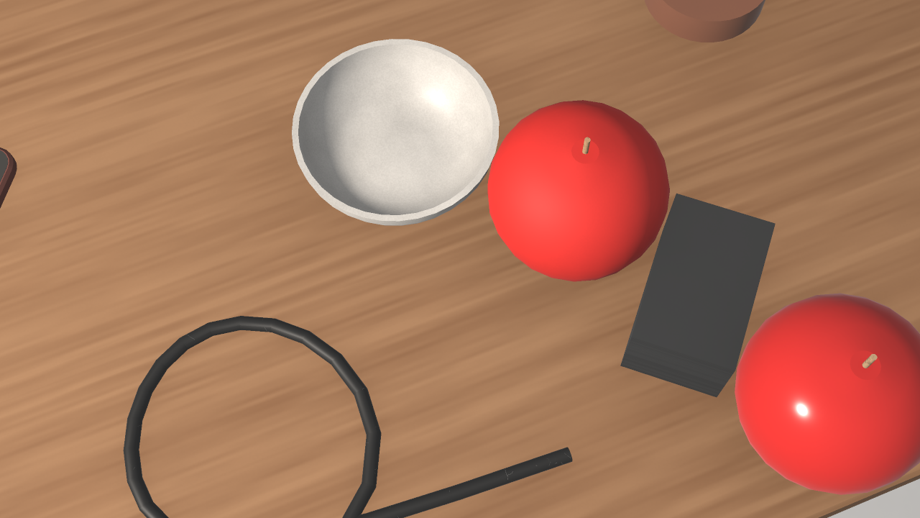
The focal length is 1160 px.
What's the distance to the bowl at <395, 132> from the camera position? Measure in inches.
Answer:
22.7
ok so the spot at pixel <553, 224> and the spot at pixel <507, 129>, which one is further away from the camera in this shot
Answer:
spot at pixel <507, 129>
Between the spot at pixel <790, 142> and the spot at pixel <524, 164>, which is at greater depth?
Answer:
spot at pixel <790, 142>
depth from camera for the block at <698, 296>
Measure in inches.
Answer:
19.8
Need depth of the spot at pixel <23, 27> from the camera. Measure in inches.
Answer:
23.9
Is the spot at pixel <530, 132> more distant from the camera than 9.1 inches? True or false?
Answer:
True.
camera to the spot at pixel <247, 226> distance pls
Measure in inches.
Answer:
22.1
